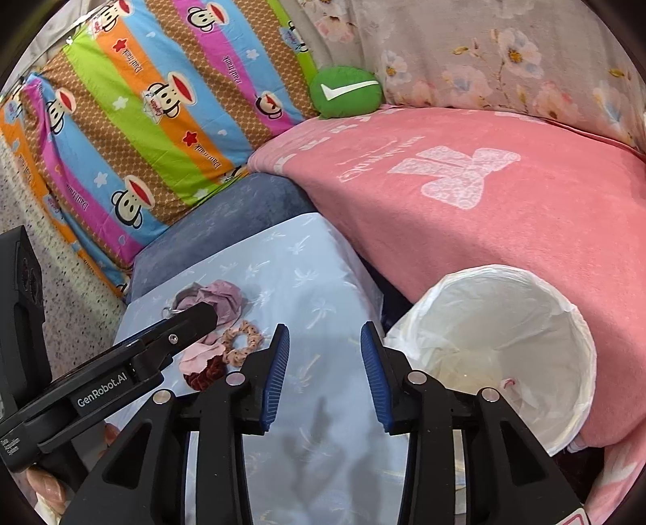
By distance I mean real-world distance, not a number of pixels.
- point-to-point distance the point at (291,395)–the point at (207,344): 6.9 inches.
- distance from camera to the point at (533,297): 9.4 inches.
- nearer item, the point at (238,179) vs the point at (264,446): The point at (264,446).
